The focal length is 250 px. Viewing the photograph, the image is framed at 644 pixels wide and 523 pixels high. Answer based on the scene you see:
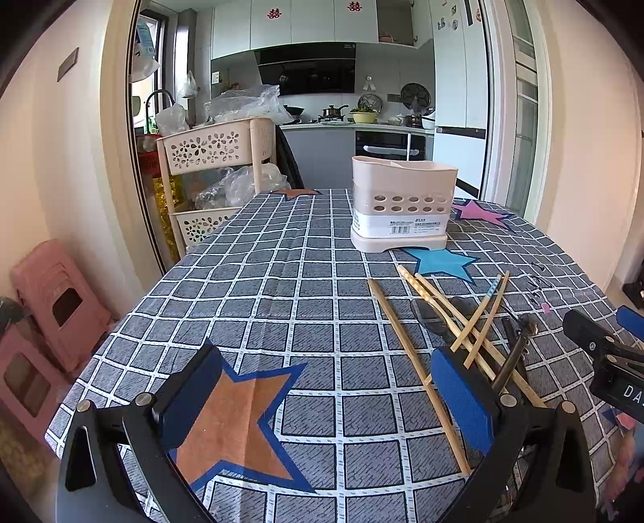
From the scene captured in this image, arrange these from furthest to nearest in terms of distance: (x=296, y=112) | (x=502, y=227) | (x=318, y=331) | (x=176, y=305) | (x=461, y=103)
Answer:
(x=296, y=112)
(x=461, y=103)
(x=502, y=227)
(x=176, y=305)
(x=318, y=331)

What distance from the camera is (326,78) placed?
181.4 cm

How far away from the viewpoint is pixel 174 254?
3.132 feet

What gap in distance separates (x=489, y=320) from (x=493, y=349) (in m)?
0.037

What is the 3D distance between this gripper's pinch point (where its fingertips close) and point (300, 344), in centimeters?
9.5

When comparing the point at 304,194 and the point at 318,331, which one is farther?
the point at 304,194

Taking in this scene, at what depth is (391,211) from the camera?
12.99 inches

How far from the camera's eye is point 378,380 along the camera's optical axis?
7.21 inches

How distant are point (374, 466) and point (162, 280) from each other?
0.352 m

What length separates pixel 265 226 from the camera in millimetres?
472

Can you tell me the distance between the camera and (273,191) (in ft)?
2.289

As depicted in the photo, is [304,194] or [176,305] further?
[304,194]

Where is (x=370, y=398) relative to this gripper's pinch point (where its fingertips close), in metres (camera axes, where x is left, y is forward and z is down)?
(-0.034, 0.039, 0.058)

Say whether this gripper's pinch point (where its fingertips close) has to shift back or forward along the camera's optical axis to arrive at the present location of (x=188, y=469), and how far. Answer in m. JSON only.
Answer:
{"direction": "back", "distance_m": 0.019}

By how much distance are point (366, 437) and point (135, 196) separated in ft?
3.206

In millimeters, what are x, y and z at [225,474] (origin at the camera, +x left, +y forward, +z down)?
(65, 115, 131)

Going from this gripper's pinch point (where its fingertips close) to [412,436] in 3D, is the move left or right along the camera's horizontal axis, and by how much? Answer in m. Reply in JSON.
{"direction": "right", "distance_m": 0.061}

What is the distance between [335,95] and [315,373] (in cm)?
255.7

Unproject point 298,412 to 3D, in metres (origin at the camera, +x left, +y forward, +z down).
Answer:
(0.019, 0.160, 0.100)

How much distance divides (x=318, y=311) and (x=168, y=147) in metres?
0.810

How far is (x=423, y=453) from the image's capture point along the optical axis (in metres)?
0.127

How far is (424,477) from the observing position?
0.364 feet

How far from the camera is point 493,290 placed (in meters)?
0.261

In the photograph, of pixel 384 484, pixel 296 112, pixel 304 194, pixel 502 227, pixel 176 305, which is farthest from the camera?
pixel 296 112

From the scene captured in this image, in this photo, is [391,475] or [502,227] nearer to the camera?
[391,475]

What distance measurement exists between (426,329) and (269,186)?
680mm

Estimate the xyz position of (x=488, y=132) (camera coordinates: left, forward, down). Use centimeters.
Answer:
(-50.7, 55.0, -44.4)
